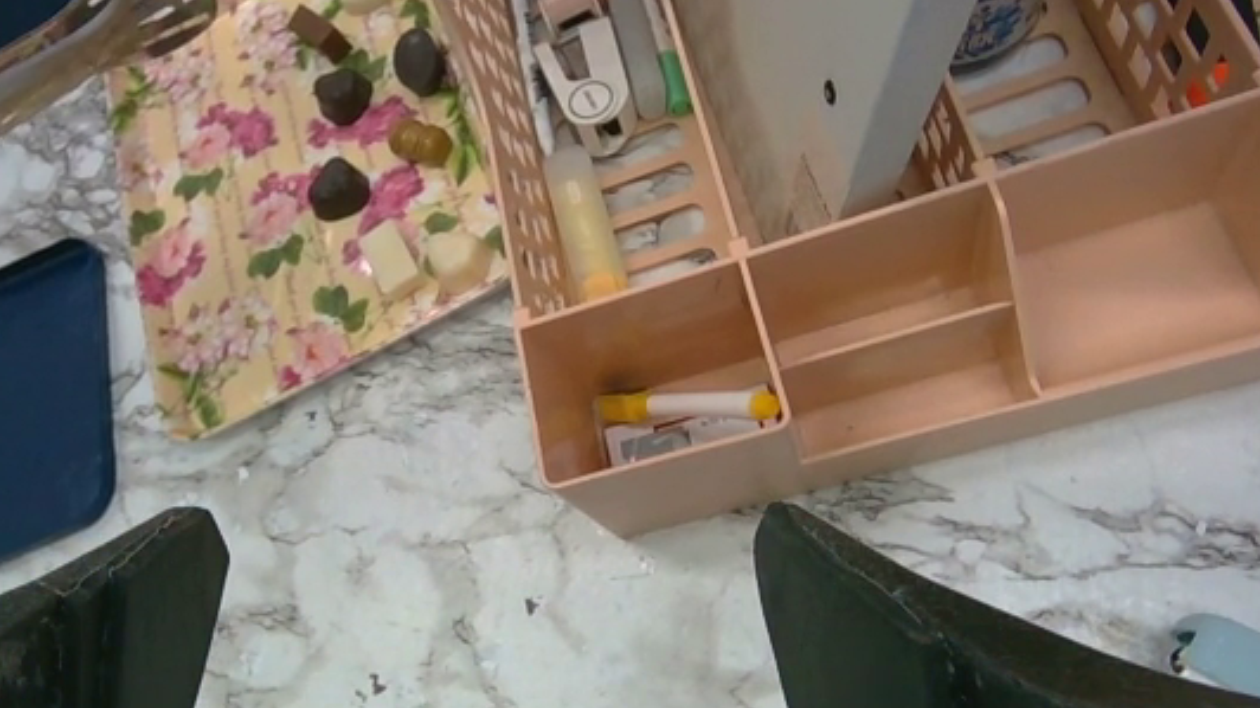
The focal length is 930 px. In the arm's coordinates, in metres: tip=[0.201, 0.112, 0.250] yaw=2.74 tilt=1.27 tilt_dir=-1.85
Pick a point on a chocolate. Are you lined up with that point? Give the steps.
Chocolate: pixel (337, 192)
Spot straight below the gripper: (731, 668)
Error right in the picture ~ -0.175 m
Error up in the picture ~ 0.243 m
Picture right, in the arm's axes = (cos(yaw), sin(yaw)) = (cos(2.74), sin(2.74)) = (-0.920, 0.391)
Picture up, in the arm's axes = (-sin(yaw), cos(yaw)) = (-0.391, -0.920)
Move = error right * picture right + error up * picture up = -0.175 * (-0.920, 0.391) + 0.243 * (-0.391, -0.920) = (0.066, -0.292) m
New position = tip + move = (0.201, 0.112) + (0.066, -0.292) = (0.267, -0.180) m
Distance to move = sqrt(0.066**2 + (-0.292)**2) = 0.299 m
Lined up (within 0.02 m)? 0.299 >= 0.02, so no
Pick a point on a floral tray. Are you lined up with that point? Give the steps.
Floral tray: pixel (264, 304)
Spot straight below the gripper: (731, 668)
Error right in the picture ~ -0.227 m
Error up in the picture ~ 0.198 m
Picture right, in the arm's axes = (cos(yaw), sin(yaw)) = (cos(2.74), sin(2.74)) = (-0.920, 0.391)
Picture up, in the arm's axes = (-sin(yaw), cos(yaw)) = (-0.391, -0.920)
Move = error right * picture right + error up * picture up = -0.227 * (-0.920, 0.391) + 0.198 * (-0.391, -0.920) = (0.131, -0.271) m
New position = tip + move = (0.201, 0.112) + (0.131, -0.271) = (0.332, -0.159) m
Distance to move = sqrt(0.131**2 + (-0.271)**2) = 0.301 m
Lined up (within 0.02 m)? 0.301 >= 0.02, so no
